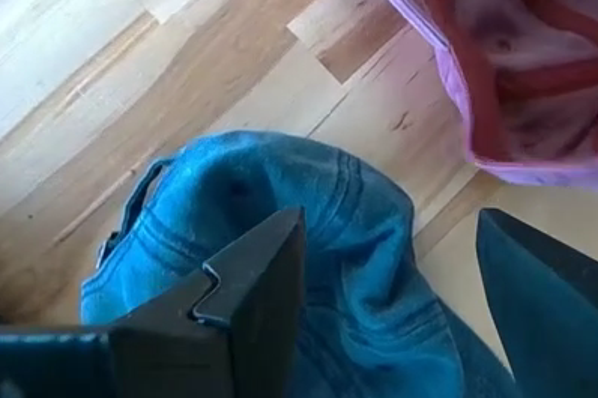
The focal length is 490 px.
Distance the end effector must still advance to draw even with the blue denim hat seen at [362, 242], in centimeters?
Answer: 8.8 cm
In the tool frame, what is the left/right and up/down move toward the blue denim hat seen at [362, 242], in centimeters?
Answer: left 0.8 cm, down 5.5 cm
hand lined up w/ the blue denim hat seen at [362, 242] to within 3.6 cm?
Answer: no
